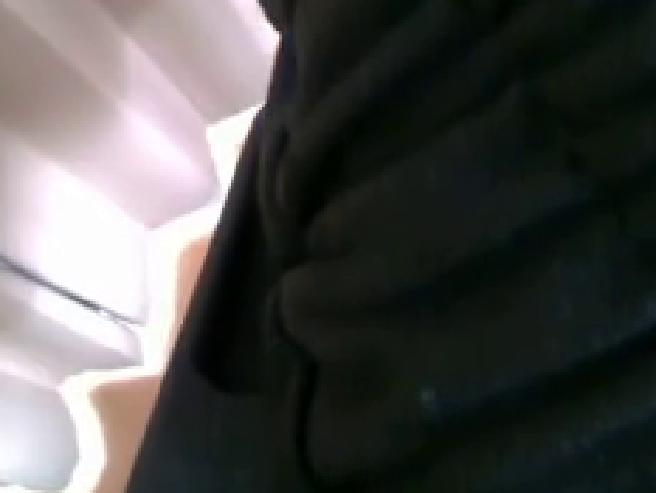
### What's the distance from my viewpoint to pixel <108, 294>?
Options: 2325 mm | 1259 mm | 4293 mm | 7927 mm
1259 mm

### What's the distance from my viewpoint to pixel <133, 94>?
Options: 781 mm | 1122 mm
1122 mm

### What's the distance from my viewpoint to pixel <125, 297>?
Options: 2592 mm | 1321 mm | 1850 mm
1321 mm

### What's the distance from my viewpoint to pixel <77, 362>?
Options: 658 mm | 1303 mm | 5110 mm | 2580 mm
1303 mm

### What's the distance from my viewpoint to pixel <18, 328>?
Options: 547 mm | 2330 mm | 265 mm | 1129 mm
1129 mm

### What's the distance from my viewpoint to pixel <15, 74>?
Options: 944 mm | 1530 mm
944 mm

